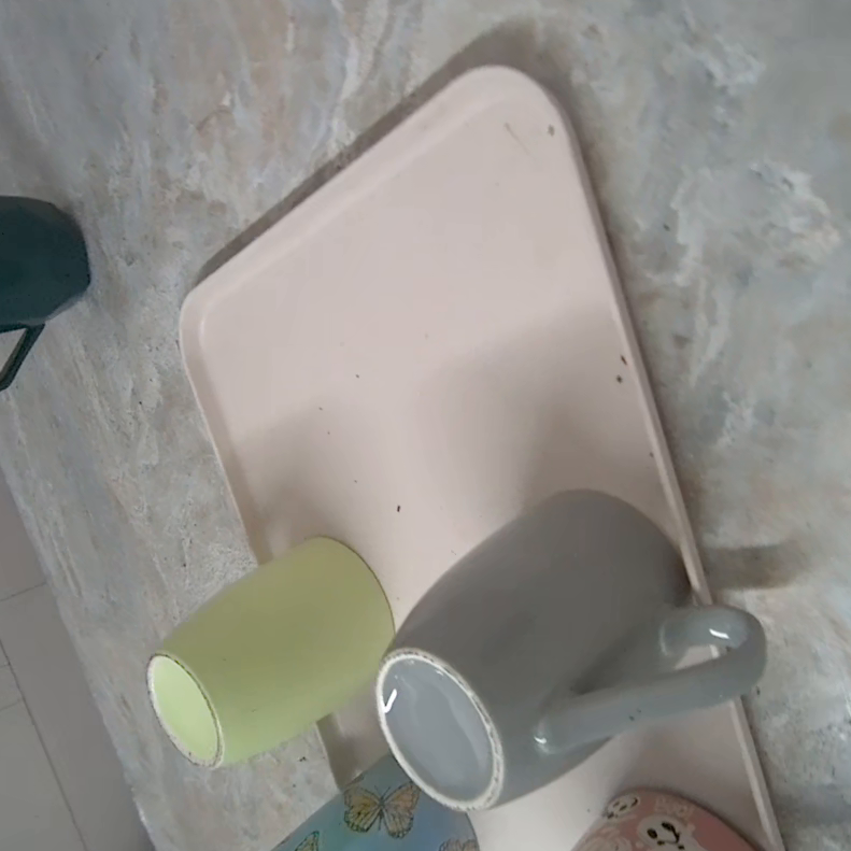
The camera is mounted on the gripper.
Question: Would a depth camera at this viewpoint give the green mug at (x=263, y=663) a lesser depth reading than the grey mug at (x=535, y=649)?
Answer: No.

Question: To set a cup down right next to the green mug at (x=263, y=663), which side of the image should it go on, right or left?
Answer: Left.

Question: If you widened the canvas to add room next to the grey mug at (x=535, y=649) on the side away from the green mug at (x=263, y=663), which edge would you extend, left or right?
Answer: Right.

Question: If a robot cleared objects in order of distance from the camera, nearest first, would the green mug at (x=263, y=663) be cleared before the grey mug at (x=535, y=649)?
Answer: No.

